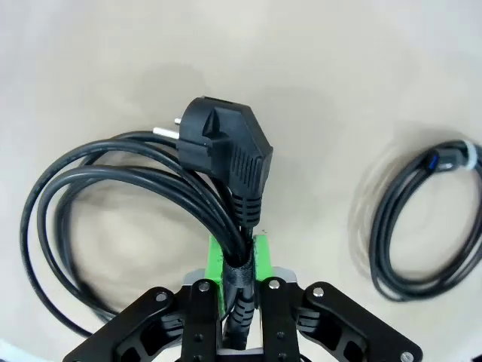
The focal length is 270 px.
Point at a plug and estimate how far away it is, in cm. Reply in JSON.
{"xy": [223, 143], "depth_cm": 11.1}
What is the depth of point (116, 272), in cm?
18.3
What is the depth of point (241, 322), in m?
0.141
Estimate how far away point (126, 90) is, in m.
0.146
